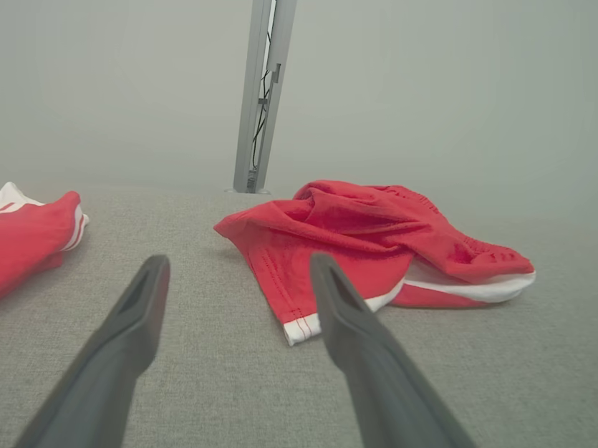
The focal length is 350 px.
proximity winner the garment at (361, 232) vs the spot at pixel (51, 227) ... the spot at pixel (51, 227)
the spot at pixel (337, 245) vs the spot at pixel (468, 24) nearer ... the spot at pixel (337, 245)
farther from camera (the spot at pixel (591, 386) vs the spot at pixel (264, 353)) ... the spot at pixel (591, 386)
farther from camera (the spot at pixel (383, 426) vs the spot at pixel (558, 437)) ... the spot at pixel (558, 437)
